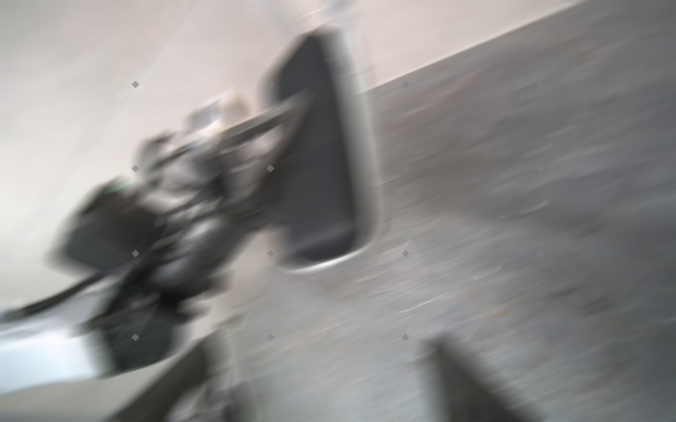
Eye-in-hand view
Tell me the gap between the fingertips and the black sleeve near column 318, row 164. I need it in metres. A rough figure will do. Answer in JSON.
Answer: {"value_m": 0.10}
